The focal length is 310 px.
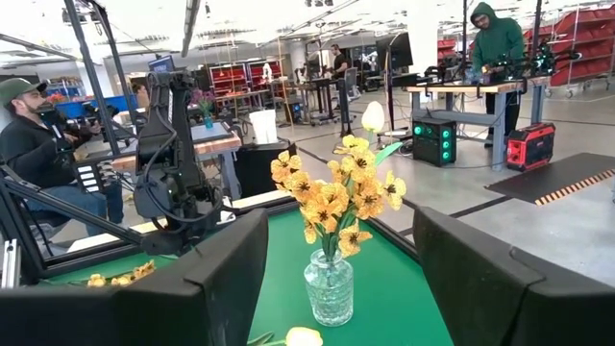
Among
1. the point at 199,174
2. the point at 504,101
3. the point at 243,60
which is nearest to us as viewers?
the point at 199,174

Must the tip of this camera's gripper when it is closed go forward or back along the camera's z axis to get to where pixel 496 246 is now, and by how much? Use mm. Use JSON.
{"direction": "back", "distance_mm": 32}

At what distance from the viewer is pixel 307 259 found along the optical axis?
2.121 feet

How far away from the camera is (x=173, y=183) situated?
55.7cm

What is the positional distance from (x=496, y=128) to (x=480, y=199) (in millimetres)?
1059

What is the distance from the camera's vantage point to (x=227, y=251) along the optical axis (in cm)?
7.1

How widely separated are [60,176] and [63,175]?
22 millimetres

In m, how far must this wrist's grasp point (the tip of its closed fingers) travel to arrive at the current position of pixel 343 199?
0.214

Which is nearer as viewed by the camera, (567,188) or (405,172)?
(567,188)

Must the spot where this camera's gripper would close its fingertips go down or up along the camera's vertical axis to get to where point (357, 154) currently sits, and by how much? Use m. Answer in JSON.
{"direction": "up", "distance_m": 0.038}

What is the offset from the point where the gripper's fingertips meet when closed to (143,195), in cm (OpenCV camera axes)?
(-27.9, 1.8, 40.5)

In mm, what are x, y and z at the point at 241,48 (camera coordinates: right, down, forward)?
(-1035, -1996, 4982)

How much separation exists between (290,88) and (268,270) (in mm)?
5025

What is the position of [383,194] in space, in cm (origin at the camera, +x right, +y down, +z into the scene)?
(8.5, 2.3, 34.4)

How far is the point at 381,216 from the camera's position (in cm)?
261.0

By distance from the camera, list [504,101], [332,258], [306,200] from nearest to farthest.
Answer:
[306,200] < [332,258] < [504,101]

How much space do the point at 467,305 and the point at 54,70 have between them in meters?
5.543

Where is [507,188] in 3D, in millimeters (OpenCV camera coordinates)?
(1792, 137, 2762)

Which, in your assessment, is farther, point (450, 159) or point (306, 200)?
point (450, 159)

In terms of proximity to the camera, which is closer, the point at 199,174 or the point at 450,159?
the point at 199,174

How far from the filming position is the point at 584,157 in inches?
124.55

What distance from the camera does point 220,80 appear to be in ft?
16.444

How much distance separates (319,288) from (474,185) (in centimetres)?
294.3

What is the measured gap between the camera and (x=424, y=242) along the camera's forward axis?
96mm

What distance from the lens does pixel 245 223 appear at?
89 mm

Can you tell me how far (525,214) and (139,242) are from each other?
8.384 ft

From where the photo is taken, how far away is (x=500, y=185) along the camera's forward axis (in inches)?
111.31
